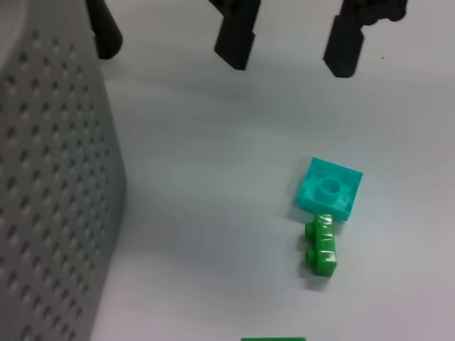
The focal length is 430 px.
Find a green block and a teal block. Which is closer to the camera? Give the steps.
Green block: pixel (320, 231), depth ≈ 23.3 cm
Teal block: pixel (328, 192), depth ≈ 25.7 cm
Depths: 23.3 < 25.7
Closer: green block
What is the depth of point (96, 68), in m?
0.184
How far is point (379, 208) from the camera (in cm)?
25.9
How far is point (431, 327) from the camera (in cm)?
21.8
